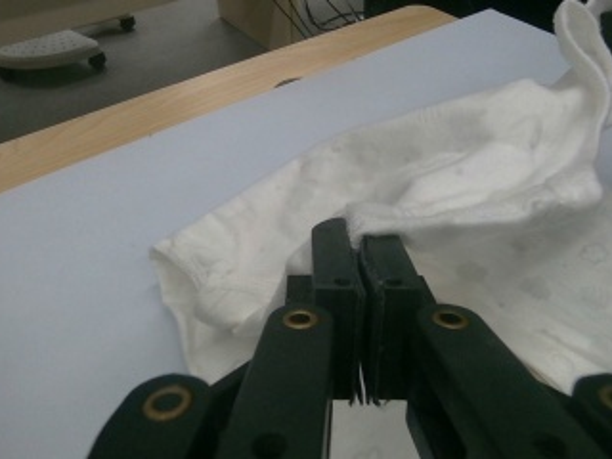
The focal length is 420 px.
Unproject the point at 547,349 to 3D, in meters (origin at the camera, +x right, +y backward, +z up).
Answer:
(0.113, -0.192, -0.056)

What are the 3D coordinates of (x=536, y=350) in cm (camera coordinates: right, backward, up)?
(10.8, -19.2, -5.7)

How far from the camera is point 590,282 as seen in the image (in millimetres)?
219

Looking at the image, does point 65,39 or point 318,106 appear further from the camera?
point 65,39

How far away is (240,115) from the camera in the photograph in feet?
1.082

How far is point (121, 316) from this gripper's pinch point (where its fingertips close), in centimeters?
15.2

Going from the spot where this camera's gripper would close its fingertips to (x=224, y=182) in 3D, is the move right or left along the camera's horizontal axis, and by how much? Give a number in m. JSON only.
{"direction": "left", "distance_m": 0.066}

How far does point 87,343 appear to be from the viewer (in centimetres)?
20.4

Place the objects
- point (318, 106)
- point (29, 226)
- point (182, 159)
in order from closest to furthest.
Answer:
1. point (29, 226)
2. point (182, 159)
3. point (318, 106)

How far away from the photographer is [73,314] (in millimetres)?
215

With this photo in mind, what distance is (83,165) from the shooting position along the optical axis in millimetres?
294

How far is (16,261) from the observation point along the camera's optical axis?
0.239 m

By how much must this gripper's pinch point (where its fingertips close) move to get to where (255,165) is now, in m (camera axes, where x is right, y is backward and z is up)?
(-0.047, -0.177, 0.051)

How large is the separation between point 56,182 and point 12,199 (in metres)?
0.028

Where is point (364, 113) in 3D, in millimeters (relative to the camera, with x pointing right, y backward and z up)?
(46, -328, 92)

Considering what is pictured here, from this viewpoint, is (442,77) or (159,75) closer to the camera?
(442,77)

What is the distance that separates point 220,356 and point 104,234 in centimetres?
11.5

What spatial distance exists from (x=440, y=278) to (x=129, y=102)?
0.321 m

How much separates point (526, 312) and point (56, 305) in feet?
0.792

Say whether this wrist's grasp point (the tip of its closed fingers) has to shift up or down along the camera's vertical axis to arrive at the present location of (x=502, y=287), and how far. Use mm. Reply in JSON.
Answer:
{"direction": "down", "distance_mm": 24}

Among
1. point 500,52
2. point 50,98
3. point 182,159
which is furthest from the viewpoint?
point 50,98

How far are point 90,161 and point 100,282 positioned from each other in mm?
112

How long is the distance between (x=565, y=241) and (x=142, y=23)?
2.049 m

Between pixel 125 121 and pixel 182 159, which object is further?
pixel 125 121

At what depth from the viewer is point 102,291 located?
0.224 metres

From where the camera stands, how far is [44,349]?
0.202 meters

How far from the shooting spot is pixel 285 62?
1.406 ft
